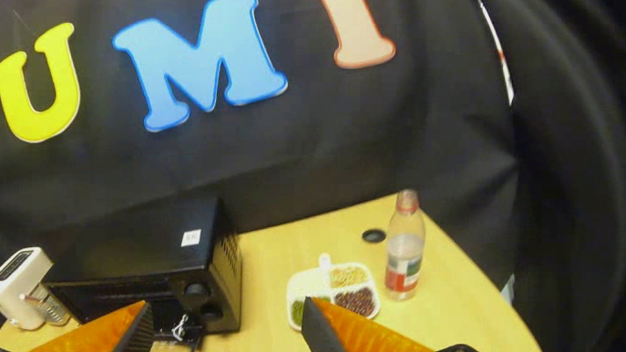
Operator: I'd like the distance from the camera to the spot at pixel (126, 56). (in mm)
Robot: 484 mm
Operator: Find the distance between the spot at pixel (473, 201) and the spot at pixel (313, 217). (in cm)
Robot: 44.8 cm
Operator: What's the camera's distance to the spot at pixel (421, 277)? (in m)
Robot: 0.495 m
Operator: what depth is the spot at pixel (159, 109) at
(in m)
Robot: 0.547 m
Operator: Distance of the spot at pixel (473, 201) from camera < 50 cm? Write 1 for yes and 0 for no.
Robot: 0
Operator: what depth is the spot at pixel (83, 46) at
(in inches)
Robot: 17.4 in
